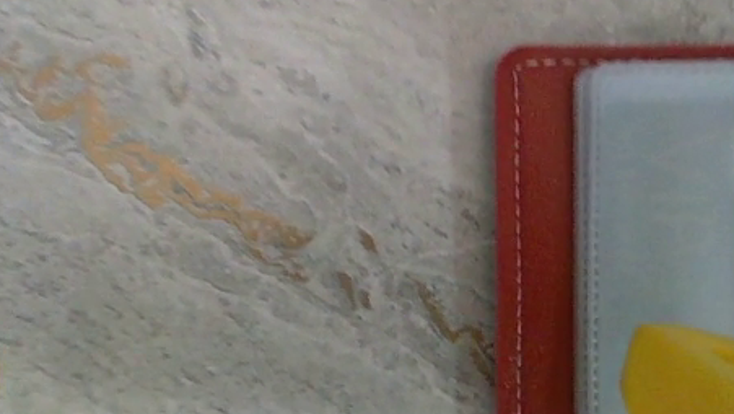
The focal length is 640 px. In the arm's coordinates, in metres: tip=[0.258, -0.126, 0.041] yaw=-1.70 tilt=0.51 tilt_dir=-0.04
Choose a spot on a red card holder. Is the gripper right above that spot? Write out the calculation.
Red card holder: pixel (534, 77)
Going straight down, the gripper lands at: (314, 314)
Gap right in the picture ≈ 0.041 m
Gap up in the picture ≈ 0.044 m
Picture right, in the arm's axes = (cos(yaw), sin(yaw)) = (cos(-1.70), sin(-1.70)) = (-0.129, -0.992)
Picture up, in the arm's axes = (-sin(yaw), cos(yaw)) = (0.992, -0.129)
Move = gap right × picture right + gap up × picture up = 0.041 × (-0.129, -0.992) + 0.044 × (0.992, -0.129) = (0.038, -0.046) m
New position = tip + move = (0.258, -0.126) + (0.038, -0.046) = (0.296, -0.172) m
Distance to move = √(0.038² + (-0.046)²) = 0.060 m
Lined up (within 0.02 m)? 0.060 ≥ 0.02, so no
